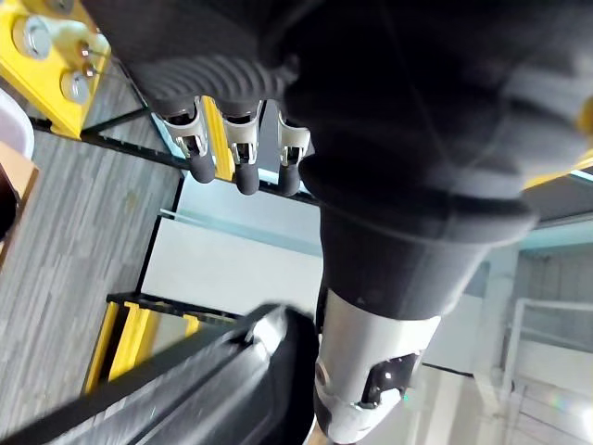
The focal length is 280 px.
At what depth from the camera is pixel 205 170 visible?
180 millimetres

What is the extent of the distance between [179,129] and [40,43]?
816 mm

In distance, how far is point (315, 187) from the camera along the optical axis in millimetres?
67

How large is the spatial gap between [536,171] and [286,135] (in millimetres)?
111

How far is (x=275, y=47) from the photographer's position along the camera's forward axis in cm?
6.1

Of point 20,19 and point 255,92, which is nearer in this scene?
point 255,92

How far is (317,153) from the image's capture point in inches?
2.85

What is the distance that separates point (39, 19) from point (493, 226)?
959 millimetres

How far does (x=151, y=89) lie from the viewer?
3.70 inches

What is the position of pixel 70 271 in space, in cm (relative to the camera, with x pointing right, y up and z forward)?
(-105.8, -17.6, 128.1)

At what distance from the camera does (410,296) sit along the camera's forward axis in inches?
2.92

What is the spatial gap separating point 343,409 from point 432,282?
2.70 inches

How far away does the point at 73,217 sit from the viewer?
3.976 ft

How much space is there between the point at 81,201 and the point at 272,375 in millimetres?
1448

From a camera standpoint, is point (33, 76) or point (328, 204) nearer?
point (328, 204)

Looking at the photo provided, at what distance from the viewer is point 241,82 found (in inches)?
3.18

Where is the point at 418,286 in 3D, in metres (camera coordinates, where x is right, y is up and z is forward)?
(0.029, -0.014, 0.071)

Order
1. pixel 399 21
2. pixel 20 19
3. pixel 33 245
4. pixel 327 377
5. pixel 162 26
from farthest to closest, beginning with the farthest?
pixel 33 245
pixel 20 19
pixel 327 377
pixel 162 26
pixel 399 21

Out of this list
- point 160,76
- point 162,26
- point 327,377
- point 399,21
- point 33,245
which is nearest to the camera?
point 399,21

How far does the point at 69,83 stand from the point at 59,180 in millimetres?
483

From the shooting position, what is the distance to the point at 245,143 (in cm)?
16.4

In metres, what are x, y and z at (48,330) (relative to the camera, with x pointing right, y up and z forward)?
(-1.122, -0.430, 1.236)
